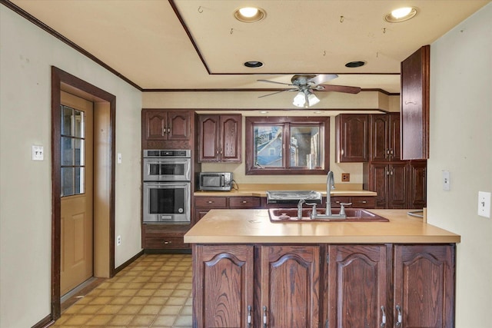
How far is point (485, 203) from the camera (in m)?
1.562
